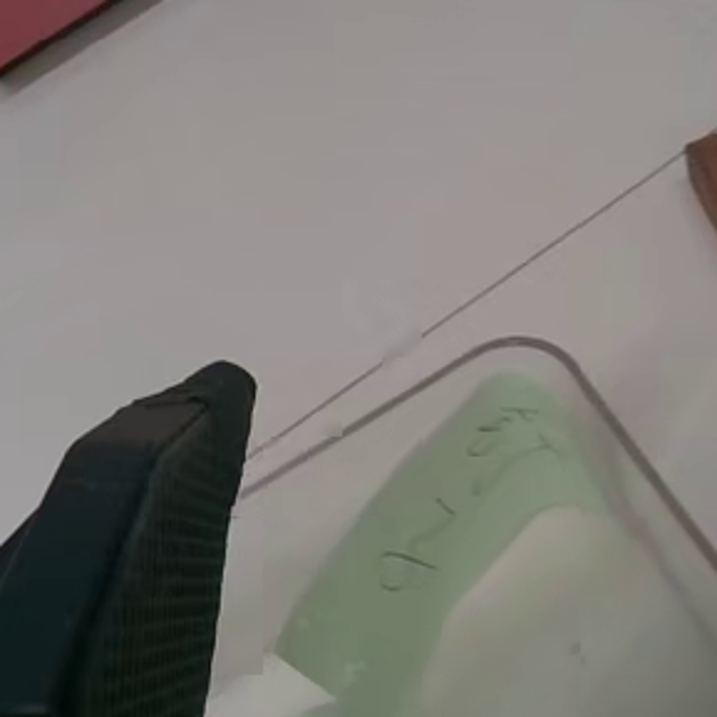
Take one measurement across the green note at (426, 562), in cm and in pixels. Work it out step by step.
True size ≈ 7.9 cm
Opposite edges: (311, 678), (567, 422)
Size in pixels = √((567 - 311)² + (678 - 422)²) = 362 px
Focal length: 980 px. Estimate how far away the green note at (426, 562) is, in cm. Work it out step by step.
Distance = focal length × true size / size in pixels = 980 × 7.9 / 362 = 21.4 cm
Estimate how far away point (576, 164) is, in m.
0.276
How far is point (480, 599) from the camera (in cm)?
20.5
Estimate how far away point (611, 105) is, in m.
0.287
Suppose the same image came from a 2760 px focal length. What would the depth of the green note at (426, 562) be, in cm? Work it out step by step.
Distance = focal length × true size / size in pixels = 2760 × 7.9 / 362 = 60.2 cm
